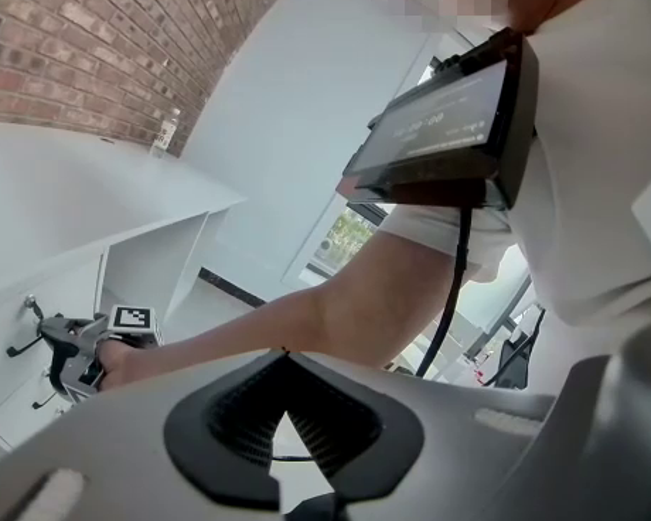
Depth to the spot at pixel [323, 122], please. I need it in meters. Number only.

1.26

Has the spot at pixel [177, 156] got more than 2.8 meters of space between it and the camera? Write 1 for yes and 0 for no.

0

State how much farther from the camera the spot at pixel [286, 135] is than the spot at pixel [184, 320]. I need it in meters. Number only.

0.22

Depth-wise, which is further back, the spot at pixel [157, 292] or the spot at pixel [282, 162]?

spot at pixel [282, 162]

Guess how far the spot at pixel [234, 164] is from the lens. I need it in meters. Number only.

1.26

